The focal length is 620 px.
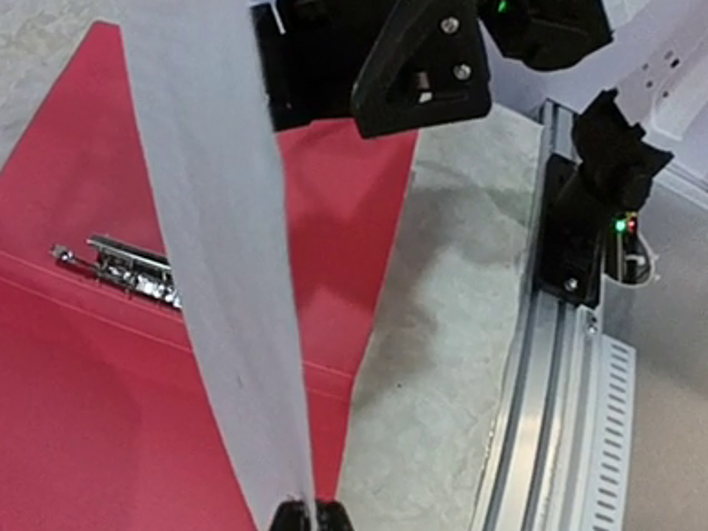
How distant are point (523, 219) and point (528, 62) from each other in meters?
0.271

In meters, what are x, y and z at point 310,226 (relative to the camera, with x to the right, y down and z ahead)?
(-0.034, -0.030, 0.480)

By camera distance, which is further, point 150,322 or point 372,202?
point 372,202

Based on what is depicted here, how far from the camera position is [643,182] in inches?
19.68

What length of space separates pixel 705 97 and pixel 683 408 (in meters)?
0.278

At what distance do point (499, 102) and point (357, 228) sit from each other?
377 millimetres

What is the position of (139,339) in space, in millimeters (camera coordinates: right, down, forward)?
(-148, 53, 412)

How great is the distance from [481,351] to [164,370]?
24.7 centimetres

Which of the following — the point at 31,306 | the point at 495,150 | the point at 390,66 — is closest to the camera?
the point at 390,66

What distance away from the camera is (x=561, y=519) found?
422 millimetres

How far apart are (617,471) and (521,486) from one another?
3.76 inches

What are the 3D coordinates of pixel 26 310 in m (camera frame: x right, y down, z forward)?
(-0.231, 0.036, 0.397)

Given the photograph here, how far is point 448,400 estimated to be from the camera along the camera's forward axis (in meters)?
0.459

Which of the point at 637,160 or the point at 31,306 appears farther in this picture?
the point at 637,160

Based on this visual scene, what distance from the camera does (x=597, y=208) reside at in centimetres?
55.6

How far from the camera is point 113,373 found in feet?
1.285

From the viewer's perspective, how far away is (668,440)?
0.490m

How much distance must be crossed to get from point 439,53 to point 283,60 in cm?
8.3

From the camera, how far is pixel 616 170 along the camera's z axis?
501 millimetres

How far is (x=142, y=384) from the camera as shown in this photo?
15.50 inches

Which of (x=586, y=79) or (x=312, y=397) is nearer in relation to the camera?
(x=312, y=397)

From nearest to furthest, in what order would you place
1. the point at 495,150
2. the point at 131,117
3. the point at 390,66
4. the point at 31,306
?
the point at 390,66
the point at 31,306
the point at 131,117
the point at 495,150

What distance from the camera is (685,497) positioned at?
459mm
